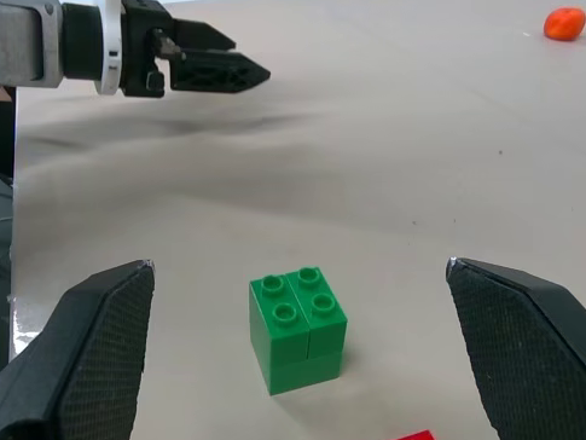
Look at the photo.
Seen from the camera, the spot at (579, 412) lies at a depth of 66 millimeters.
The distance from the camera to the spot at (534, 377) comes out to 75 millimeters.
Of the spot at (521, 346) and the spot at (179, 198), the one in front from the camera's view is the spot at (521, 346).
The camera sees the spot at (459, 196) at a depth of 304 millimeters.
Of the spot at (268, 398) and the spot at (53, 168), the shallower in depth is the spot at (268, 398).
The spot at (268, 398) and the spot at (53, 168) sit about 231 millimeters from each other.
